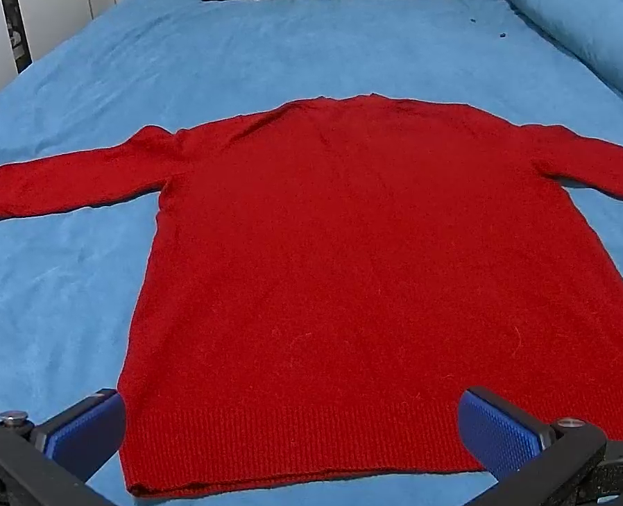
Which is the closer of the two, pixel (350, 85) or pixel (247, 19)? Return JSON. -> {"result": "pixel (350, 85)"}
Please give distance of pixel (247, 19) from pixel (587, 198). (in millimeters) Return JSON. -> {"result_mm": 931}
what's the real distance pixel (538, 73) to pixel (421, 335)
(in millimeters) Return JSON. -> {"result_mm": 728}
